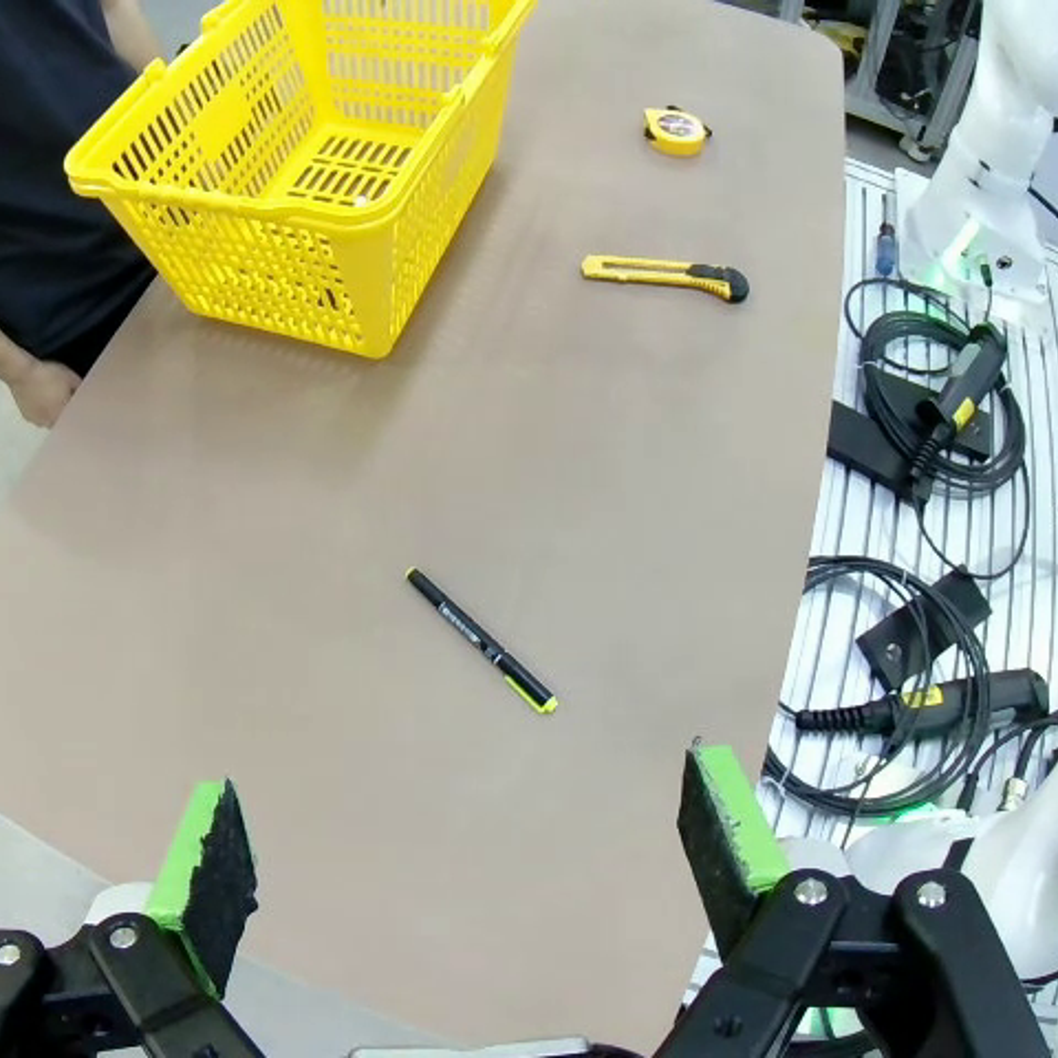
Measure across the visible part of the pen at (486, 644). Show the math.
Real size ≈ 13.4 cm
Opposite edges: (410, 568), (552, 709)
Size in the image = √((552 - 410)² + (709 - 568)²) = 200 px
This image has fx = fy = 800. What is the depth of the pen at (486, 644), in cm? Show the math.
Depth = focal length × real size / size in the image = 800 × 13.4 / 200 = 53.6 cm
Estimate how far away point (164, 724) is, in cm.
51.0
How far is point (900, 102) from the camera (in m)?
1.892
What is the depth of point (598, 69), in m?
0.785
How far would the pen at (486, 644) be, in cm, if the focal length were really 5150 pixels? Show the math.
Depth = focal length × real size / size in the image = 5150 × 13.4 / 200 = 345.1 cm
